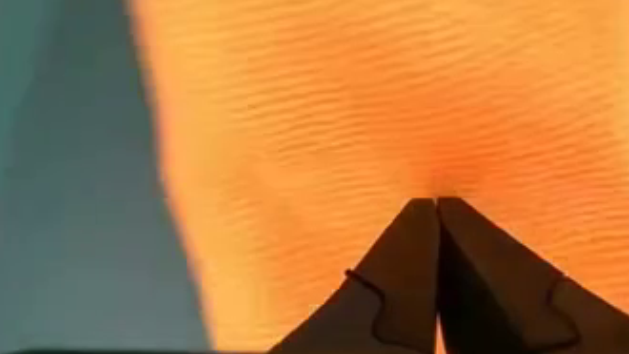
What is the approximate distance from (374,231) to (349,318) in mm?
53

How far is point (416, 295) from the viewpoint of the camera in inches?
2.71

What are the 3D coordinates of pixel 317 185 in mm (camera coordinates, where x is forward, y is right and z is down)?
(117, 1, 1)

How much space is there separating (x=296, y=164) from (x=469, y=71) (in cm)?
3.6

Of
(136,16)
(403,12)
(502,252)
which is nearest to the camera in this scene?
(502,252)

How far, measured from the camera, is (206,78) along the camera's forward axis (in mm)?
113

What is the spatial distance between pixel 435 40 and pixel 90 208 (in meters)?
0.084

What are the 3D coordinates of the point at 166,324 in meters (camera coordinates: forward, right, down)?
(0.150, -0.033, 0.033)

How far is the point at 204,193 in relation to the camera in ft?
0.398

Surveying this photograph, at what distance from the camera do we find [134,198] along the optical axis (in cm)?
13.9

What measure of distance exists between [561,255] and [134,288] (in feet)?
0.305

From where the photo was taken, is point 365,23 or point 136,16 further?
point 136,16

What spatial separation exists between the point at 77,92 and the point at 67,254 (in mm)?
37

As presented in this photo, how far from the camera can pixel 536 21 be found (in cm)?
10.1

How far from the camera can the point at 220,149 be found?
0.386 feet

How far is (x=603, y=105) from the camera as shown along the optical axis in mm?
103

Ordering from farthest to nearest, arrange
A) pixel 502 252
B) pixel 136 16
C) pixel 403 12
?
pixel 136 16 > pixel 403 12 > pixel 502 252

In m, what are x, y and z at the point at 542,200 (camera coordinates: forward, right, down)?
(0.110, 0.042, 0.004)

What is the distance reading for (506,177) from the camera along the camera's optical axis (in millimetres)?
111

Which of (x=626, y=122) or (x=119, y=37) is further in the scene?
(x=119, y=37)

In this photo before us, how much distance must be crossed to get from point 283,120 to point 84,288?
0.218ft

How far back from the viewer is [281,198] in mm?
119

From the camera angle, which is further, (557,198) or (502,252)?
(557,198)
